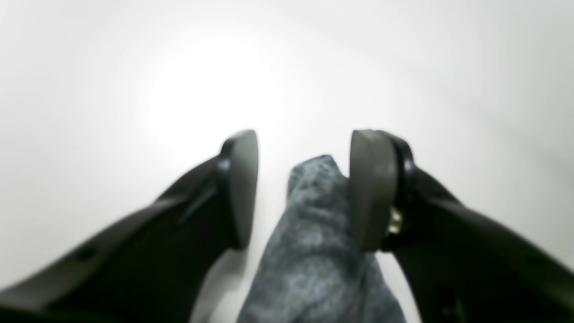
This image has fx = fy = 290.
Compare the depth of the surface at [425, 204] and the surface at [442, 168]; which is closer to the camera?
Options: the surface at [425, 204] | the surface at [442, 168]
the surface at [425, 204]

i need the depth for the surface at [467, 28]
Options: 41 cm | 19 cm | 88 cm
19 cm

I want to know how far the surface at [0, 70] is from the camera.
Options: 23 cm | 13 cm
13 cm

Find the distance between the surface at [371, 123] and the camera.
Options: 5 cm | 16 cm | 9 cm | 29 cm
16 cm

